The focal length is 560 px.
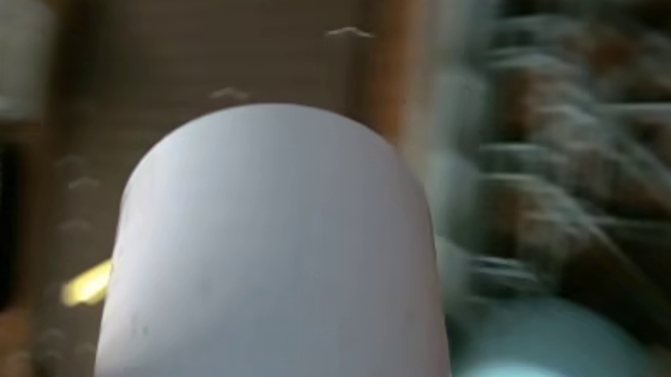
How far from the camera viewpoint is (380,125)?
36.0 centimetres

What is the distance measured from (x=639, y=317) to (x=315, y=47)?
24.3 cm

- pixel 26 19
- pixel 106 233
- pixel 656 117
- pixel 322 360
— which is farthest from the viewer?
pixel 26 19

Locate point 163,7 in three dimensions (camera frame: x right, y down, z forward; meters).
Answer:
(-0.139, -0.145, 0.442)

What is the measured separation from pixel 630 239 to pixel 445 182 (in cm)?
10.0

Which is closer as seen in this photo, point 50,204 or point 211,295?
point 211,295

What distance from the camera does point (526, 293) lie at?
303 mm

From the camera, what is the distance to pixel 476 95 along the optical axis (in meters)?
0.290

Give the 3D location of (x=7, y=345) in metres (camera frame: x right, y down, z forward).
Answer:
(-0.328, 0.156, 0.506)

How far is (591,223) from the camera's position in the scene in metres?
0.296

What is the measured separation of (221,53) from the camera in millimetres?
414

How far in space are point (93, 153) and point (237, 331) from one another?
17.32 inches

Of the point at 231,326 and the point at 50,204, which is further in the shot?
the point at 50,204

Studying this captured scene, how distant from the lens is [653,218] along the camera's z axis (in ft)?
0.936

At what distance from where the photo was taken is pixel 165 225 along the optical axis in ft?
0.303

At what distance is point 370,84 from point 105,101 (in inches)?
9.53

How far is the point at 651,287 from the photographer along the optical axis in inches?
11.24

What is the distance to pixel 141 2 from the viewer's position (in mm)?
453

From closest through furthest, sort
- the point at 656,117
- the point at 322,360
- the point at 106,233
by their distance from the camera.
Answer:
1. the point at 322,360
2. the point at 656,117
3. the point at 106,233

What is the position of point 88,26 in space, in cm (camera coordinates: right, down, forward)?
(-22.0, -14.5, 48.0)

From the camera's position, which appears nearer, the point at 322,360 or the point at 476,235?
the point at 322,360

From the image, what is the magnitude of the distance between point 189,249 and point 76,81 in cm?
46.1

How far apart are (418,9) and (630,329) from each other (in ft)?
0.696
